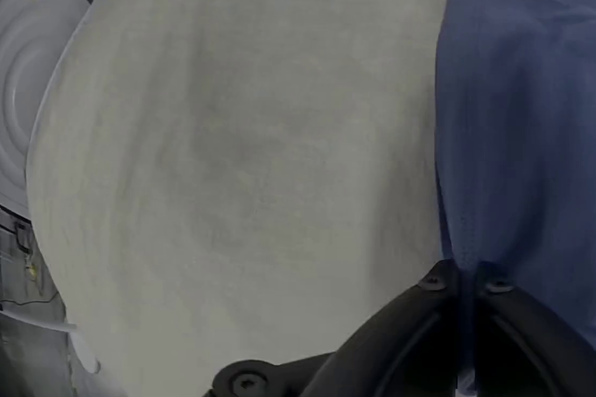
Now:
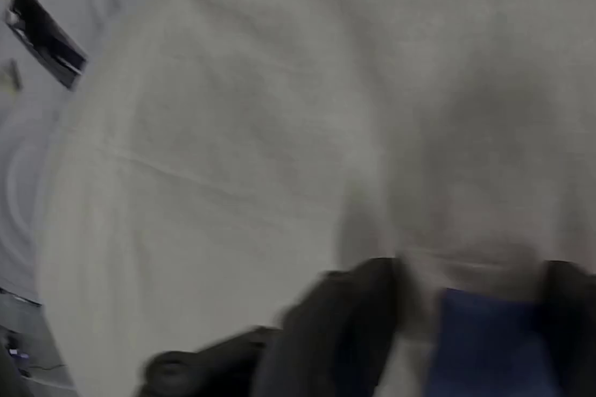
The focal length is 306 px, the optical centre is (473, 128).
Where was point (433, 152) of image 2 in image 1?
out of view
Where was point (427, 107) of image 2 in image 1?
out of view
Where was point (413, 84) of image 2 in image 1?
out of view
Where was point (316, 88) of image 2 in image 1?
out of view
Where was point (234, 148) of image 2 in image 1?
out of view
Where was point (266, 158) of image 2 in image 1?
out of view
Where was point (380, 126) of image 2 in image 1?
out of view
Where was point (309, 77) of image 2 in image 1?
out of view
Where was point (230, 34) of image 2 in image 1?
out of view
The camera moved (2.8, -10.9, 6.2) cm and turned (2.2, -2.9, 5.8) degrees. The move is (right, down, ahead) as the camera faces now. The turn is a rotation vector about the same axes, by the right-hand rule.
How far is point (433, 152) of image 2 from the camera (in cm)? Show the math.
In image 1: out of view, so can't triangulate
Depth ≈ 12.5 cm
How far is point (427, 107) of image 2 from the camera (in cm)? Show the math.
In image 1: out of view, so can't triangulate
Depth ≈ 13.5 cm
